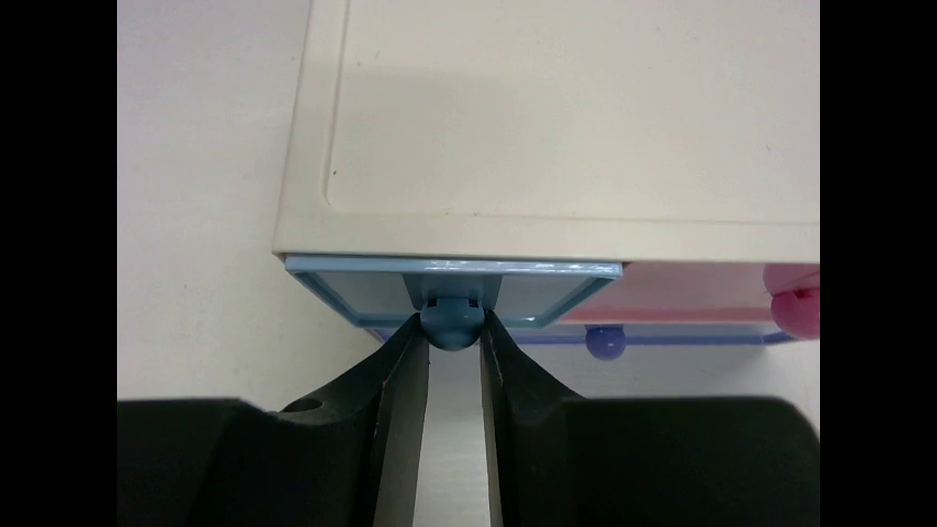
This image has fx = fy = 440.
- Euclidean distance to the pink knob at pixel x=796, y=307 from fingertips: 11.2 centimeters.
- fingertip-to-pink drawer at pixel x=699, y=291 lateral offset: 7.4 centimeters right.
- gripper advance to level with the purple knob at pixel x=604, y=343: 3.6 centimeters.
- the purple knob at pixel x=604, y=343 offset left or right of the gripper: 7.7 centimeters right.
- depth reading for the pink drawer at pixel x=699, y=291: 12.9 centimeters.
